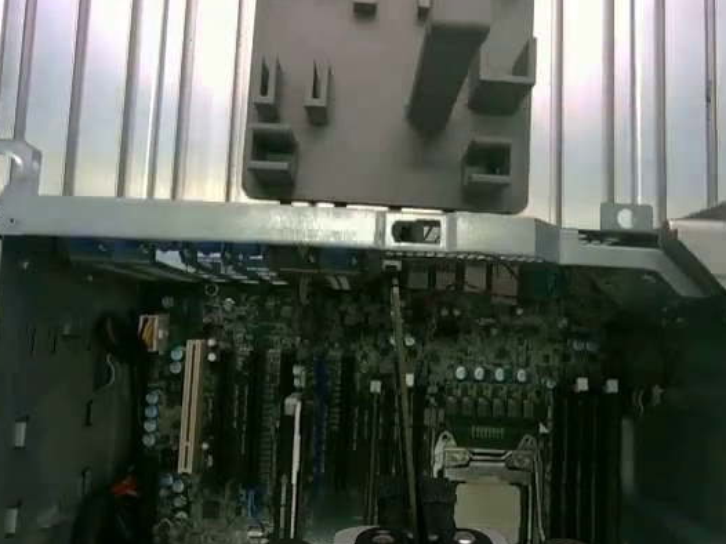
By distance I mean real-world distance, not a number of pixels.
**Question:** Please estimate how far the point at 436,472 lies from the point at 122,240. Roughly is fine.
**Answer:** 24 cm.

**Question:** Straight-line distance, the point at 300,518 to the point at 97,111? Roughly is fine.
**Answer:** 33 cm.

**Question:** Need to know the nearer one: the point at 97,111 or the point at 191,394.
**Answer:** The point at 191,394.

**Question:** Is the point at 436,472 more than 20 cm from where the picture was taken? Answer yes or no.
**Answer:** Yes.

**Question:** Is it the point at 122,240 or the point at 300,518 that's farther from the camera?
**Answer:** The point at 300,518.

**Question:** Taking depth into account, what's the distance between the point at 191,394 and the point at 609,413? Roughly is fine.
**Answer:** 28 cm.

